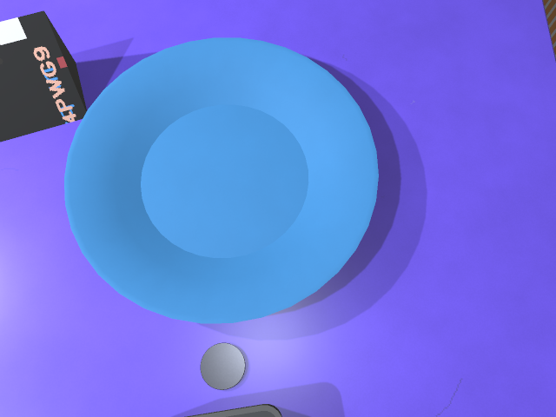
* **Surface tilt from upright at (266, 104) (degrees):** 65
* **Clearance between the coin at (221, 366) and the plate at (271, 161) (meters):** 0.020
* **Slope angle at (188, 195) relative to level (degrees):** 0
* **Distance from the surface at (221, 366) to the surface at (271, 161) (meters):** 0.120
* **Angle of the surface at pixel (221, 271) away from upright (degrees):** 65
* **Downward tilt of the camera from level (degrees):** 70
